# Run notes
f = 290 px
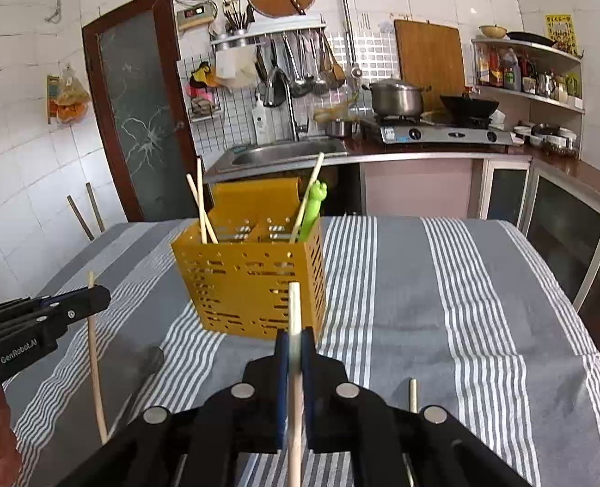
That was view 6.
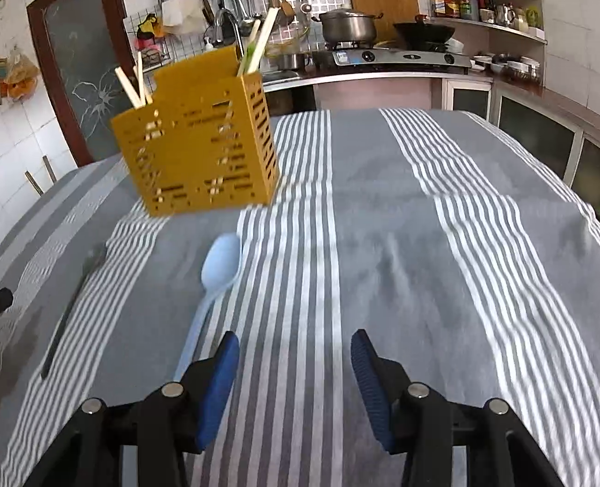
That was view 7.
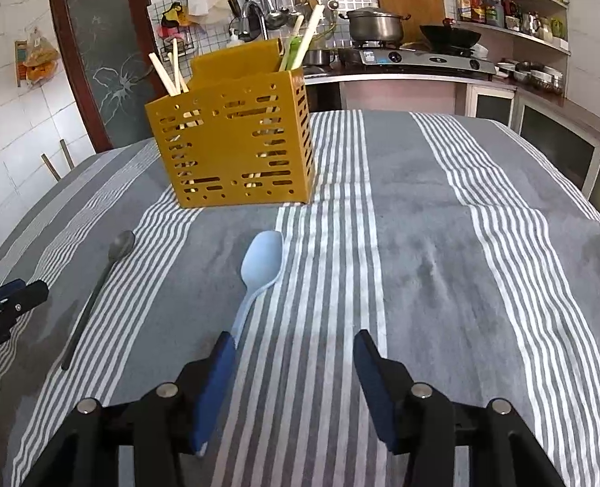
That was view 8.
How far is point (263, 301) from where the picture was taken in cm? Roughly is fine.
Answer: Point (263, 301) sits about 20 centimetres away.
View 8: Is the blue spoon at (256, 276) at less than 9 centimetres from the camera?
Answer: no
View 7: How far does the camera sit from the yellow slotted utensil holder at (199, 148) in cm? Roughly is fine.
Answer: The yellow slotted utensil holder at (199, 148) sits about 25 centimetres away.
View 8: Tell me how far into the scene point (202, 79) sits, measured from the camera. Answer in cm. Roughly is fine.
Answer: I'd say 28 centimetres.
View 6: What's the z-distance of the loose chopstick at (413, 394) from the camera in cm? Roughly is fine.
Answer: Approximately 23 centimetres.
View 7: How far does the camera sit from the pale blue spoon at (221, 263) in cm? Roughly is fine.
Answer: About 21 centimetres.
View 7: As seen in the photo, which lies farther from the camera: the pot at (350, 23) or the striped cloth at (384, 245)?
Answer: The pot is further.
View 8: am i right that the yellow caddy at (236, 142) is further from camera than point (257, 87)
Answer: yes
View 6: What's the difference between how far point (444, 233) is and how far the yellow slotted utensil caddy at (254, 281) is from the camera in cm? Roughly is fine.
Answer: Looks like 18 centimetres.
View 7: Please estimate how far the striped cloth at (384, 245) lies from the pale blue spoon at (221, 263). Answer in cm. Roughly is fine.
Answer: The distance is about 13 centimetres.
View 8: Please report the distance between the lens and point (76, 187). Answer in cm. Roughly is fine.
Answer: It's 45 centimetres away.
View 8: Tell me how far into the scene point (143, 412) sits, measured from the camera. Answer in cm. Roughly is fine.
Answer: I'd say 6 centimetres.
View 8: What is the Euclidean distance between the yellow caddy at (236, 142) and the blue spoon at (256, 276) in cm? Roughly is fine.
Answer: ~13 centimetres
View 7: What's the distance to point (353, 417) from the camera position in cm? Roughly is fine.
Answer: It's about 12 centimetres away.
